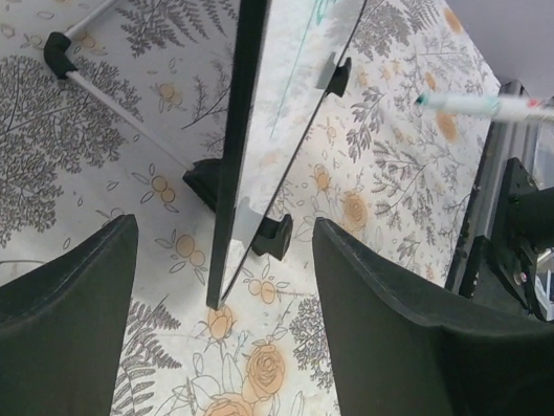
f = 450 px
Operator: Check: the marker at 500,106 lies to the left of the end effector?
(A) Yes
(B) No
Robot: (B) No
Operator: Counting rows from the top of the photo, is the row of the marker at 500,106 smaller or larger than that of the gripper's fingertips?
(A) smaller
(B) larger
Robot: (A) smaller
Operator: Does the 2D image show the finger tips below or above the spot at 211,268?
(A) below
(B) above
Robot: (B) above
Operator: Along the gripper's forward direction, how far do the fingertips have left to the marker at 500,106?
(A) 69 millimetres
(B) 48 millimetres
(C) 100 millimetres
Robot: (B) 48 millimetres
